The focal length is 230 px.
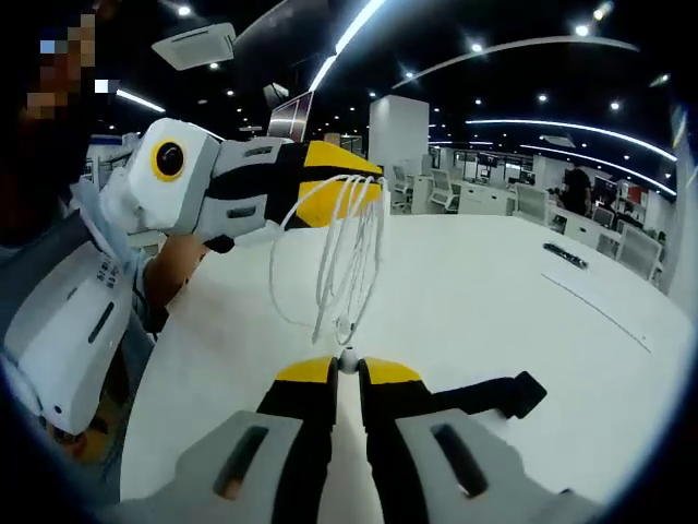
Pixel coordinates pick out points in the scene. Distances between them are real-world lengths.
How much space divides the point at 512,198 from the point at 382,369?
285.5cm

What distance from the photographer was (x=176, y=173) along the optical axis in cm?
11.1

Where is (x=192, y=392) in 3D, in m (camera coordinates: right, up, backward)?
(-0.130, -0.111, -0.136)

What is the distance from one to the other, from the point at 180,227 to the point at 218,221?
3.0 centimetres

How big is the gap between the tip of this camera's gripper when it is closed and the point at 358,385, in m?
0.057

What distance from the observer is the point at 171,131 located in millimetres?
98

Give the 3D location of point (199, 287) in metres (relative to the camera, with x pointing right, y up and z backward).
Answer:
(-0.220, -0.041, -0.288)

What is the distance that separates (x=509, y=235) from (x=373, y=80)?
4573 mm

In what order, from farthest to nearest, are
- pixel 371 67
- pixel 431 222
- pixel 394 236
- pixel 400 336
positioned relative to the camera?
pixel 371 67, pixel 431 222, pixel 394 236, pixel 400 336

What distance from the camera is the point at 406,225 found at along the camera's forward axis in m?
0.590

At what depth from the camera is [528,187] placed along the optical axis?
176.2cm

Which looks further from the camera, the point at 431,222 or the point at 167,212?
the point at 431,222

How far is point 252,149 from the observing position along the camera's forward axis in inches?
5.60

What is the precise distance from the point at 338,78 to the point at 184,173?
15.903ft

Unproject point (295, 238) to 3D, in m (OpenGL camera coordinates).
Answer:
(-0.114, 0.046, -0.486)

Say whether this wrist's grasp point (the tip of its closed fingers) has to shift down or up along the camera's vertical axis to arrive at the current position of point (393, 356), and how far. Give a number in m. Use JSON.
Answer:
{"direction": "down", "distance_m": 0.032}

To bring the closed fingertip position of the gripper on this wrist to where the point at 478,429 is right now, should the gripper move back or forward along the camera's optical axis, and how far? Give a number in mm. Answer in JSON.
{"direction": "back", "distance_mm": 81}

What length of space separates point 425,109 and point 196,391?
5.425 m

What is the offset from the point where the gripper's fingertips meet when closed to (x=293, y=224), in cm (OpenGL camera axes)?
(-4.6, 7.8, -1.7)

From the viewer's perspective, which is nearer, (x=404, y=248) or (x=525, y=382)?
(x=525, y=382)

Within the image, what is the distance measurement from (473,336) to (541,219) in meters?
2.421

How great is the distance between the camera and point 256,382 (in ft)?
0.522

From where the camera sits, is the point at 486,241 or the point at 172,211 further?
the point at 486,241

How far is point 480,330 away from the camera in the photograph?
0.217m

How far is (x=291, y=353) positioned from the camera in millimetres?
194

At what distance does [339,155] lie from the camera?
0.131 m

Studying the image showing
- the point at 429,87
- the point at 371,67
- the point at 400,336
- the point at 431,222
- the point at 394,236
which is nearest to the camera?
the point at 400,336
